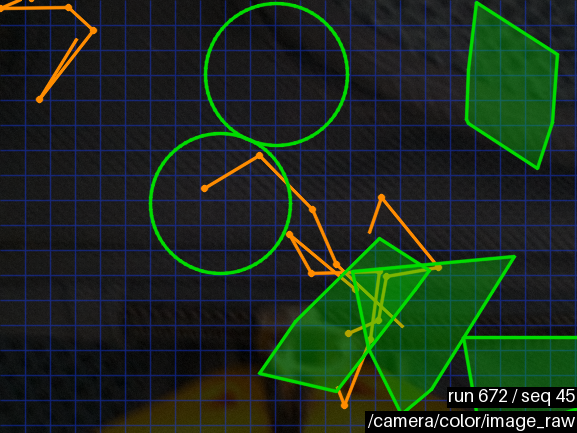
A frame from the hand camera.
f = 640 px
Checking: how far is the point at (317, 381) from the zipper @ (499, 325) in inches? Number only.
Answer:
1.1
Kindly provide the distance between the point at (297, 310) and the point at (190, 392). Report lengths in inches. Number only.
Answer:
0.7
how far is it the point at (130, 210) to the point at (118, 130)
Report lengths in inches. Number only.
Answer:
0.4
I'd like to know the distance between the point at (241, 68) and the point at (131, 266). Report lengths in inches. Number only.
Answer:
1.1
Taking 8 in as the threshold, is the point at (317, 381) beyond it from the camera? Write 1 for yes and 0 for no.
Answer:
0
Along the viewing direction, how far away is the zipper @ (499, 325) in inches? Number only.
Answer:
3.6
